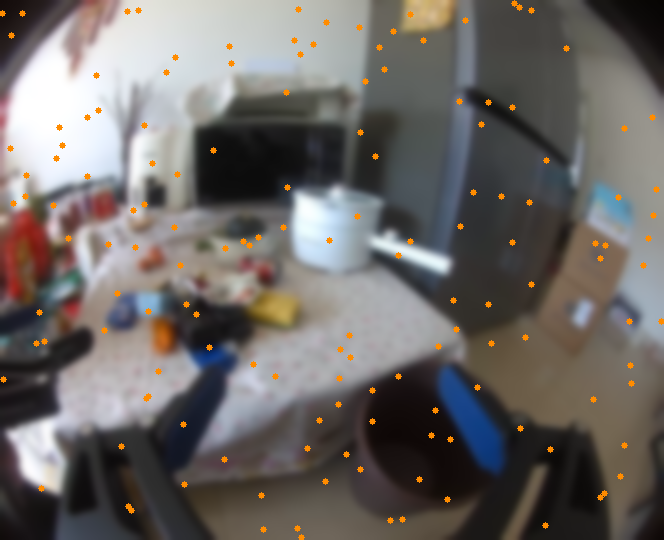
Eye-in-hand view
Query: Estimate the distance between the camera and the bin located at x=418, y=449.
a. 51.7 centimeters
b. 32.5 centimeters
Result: a
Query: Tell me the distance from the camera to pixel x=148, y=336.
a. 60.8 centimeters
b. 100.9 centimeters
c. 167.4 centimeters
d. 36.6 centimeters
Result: d
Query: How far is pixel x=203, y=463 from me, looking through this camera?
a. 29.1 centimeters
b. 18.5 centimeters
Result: a
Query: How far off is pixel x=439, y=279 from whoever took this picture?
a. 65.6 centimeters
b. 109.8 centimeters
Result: a
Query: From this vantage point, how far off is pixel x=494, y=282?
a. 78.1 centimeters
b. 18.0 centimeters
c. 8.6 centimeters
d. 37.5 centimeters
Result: a
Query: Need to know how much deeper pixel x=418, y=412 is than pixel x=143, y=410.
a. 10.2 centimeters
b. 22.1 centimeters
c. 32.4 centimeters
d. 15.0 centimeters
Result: b
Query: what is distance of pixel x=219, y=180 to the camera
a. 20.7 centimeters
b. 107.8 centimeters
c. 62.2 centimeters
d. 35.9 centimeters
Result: c
